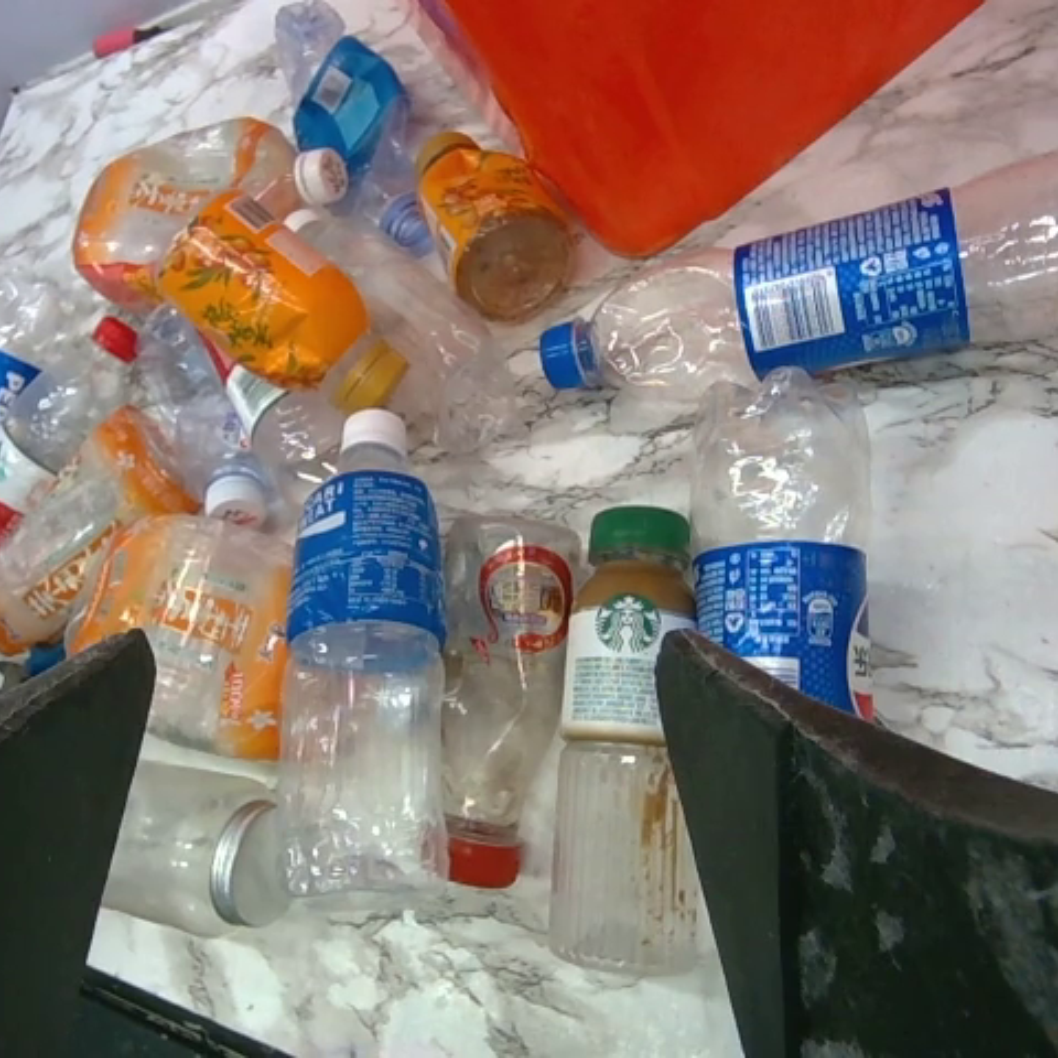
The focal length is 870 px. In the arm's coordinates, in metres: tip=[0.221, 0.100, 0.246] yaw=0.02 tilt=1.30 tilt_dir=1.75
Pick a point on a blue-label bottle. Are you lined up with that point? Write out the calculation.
Blue-label bottle: at (362, 662)
Going straight down, the gripper lands at: (722, 778)
Gap right in the picture: about -0.113 m
Gap up in the picture: about 0.044 m
Picture right, in the arm's axes = (cos(yaw), sin(yaw)) = (cos(0.02), sin(0.02)) = (1.000, 0.020)
Picture up, in the arm's axes = (-sin(yaw), cos(yaw)) = (-0.020, 1.000)
Move = gap right * picture right + gap up * picture up = -0.113 * (1.000, 0.020) + 0.044 * (-0.020, 1.000) = (-0.114, 0.042) m
New position = tip + move = (0.221, 0.100) + (-0.114, 0.042) = (0.107, 0.142) m
Distance to move = sqrt((-0.114)^2 + 0.042^2) = 0.121 m
Lined up (within 0.02 m)? 0.121 >= 0.02, so no
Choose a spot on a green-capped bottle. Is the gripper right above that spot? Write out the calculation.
Green-capped bottle: at (622, 728)
Going straight down, the gripper lands at: (722, 778)
Gap right in the picture: about -0.022 m
Gap up in the picture: about 0.014 m
Picture right, in the arm's axes = (cos(yaw), sin(yaw)) = (cos(0.02), sin(0.02)) = (1.000, 0.020)
Picture up, in the arm's axes = (-sin(yaw), cos(yaw)) = (-0.020, 1.000)
Move = gap right * picture right + gap up * picture up = -0.022 * (1.000, 0.020) + 0.014 * (-0.020, 1.000) = (-0.022, 0.014) m
New position = tip + move = (0.221, 0.100) + (-0.022, 0.014) = (0.199, 0.114) m
Distance to move = sqrt((-0.022)^2 + 0.014^2) = 0.026 m
Lined up (within 0.02 m)? 0.026 >= 0.02, so no
